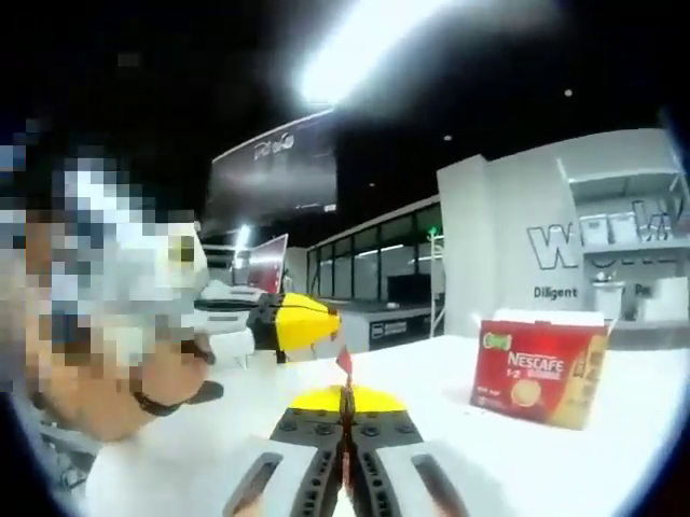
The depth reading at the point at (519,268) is 6 ft.
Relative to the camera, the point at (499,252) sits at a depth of 7 ft.
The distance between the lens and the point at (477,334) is 7 ft.
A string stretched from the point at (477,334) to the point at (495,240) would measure 3 ft.
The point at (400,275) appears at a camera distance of 12 ft.
